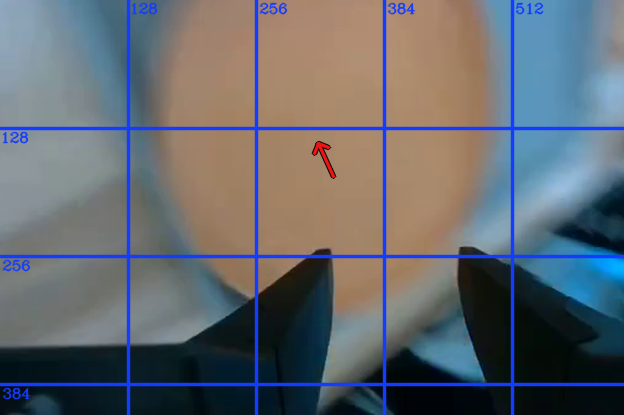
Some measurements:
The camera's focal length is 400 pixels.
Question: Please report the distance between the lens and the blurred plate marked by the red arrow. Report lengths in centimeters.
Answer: 26.9

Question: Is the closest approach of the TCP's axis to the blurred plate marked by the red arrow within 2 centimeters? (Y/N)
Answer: N

